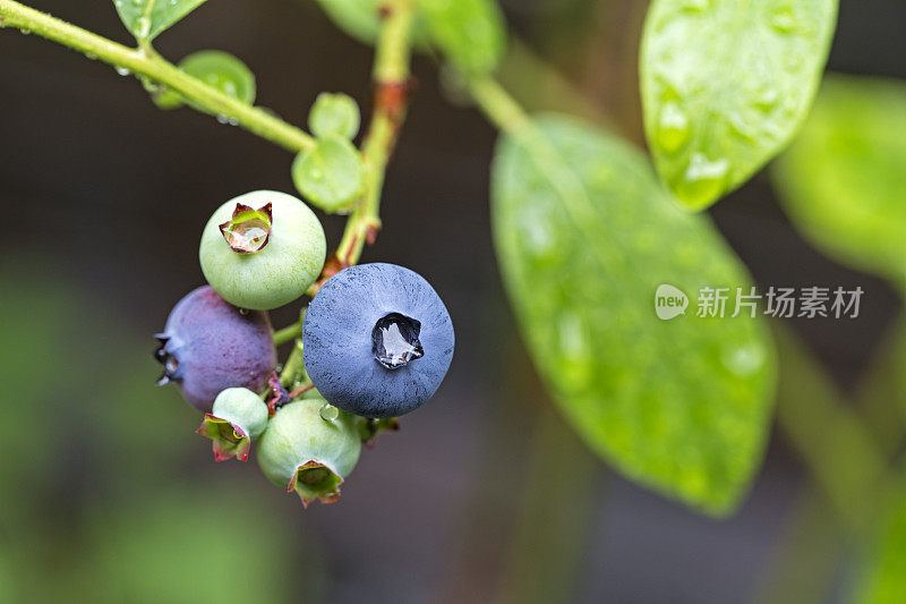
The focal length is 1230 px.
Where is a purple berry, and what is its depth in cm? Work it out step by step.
Pixel: (214, 348)
Edge pixels: (159, 346), (275, 351)
Size in the image = √((275 − 159)² + (351 − 346)²) = 116 px
Real size ≈ 1.1 cm
Distance = focal length × real size ÷ size in the image = 1230 × 1.1 ÷ 116 = 11.7 cm
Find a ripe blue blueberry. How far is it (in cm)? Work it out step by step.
Pixel: (377, 340)
Edge pixels: (369, 264), (384, 416)
Size in the image = √((384 − 369)² + (416 − 264)²) = 153 px
Real size ≈ 1.4 cm
Distance = focal length × real size ÷ size in the image = 1230 × 1.4 ÷ 153 = 11.3 cm
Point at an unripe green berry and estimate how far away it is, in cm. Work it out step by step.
Pixel: (262, 249)
Edge pixels: (202, 270), (323, 229)
Size in the image = √((323 − 202)² + (270 − 229)²) = 128 px
Real size ≈ 1.2 cm
Distance = focal length × real size ÷ size in the image = 1230 × 1.2 ÷ 128 = 11.5 cm
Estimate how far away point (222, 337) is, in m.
0.12
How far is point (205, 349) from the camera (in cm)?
11.7
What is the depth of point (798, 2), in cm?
12.2
